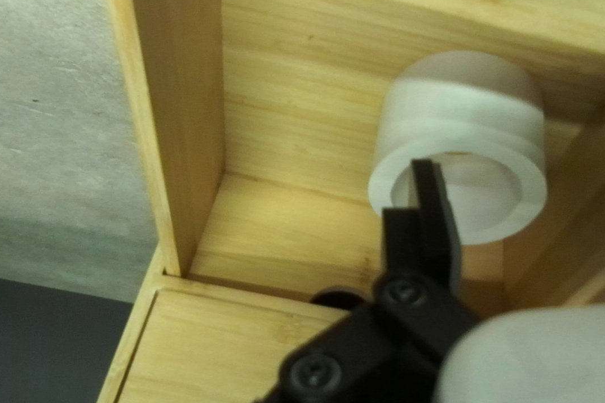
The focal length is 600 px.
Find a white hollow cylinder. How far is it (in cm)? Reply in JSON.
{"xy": [461, 115], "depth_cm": 19.7}
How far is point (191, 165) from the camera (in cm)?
22.8
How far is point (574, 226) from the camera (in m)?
0.216
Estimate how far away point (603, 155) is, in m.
0.208
